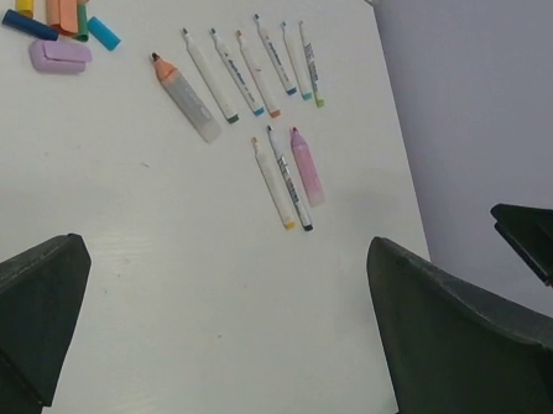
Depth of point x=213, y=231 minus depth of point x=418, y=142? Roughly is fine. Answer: -47 centimetres.
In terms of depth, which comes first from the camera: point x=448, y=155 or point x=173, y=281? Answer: Point x=173, y=281.
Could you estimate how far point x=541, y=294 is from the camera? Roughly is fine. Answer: 80 centimetres.
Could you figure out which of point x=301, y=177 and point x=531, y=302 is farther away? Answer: Point x=531, y=302.
